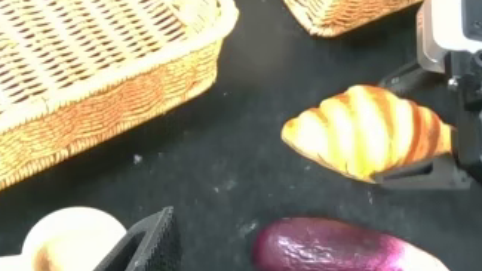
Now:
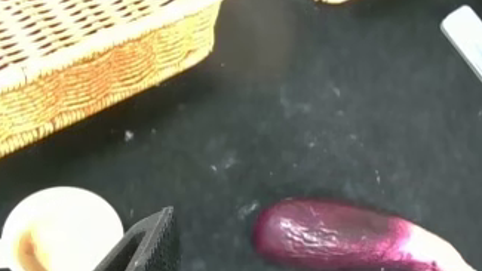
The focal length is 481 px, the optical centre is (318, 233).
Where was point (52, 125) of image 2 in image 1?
[68, 151]
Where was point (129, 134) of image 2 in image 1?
[138, 157]
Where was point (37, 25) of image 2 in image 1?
[55, 61]
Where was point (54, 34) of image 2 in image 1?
[70, 69]
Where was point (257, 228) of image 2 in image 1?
[256, 246]
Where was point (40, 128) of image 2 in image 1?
[57, 153]
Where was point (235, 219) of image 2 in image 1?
[236, 238]
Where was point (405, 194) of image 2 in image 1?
[396, 214]
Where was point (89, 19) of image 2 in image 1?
[103, 55]
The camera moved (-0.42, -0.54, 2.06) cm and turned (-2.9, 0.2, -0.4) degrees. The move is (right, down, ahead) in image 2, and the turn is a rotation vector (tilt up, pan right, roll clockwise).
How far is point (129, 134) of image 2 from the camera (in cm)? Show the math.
In image 1: (138, 157)
Lens distortion: small
With the camera's turn undone = (138, 157) rotated by (2.9, -0.2, 0.4) degrees = (135, 130)
Parallax in x = 135 - 129 = 6 px, too small to triangulate
Depth by eye ≈ 30.3 cm
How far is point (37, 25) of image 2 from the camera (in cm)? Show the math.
In image 1: (55, 61)
Lens distortion: small
With the camera's turn undone = (55, 61) rotated by (2.9, -0.2, 0.4) degrees = (49, 31)
Parallax in x = 49 - 37 = 12 px
Pixels from centre = 49 - 318 = -269 px
Depth = (focal length · move right - pixels from centre · move ahead) / parallax = (481 · (-0.42) - (-269) · 2.06) / 12 = (-202.02 - (-554.14)) / 12 = 352.12 / 12 = 29.3 cm
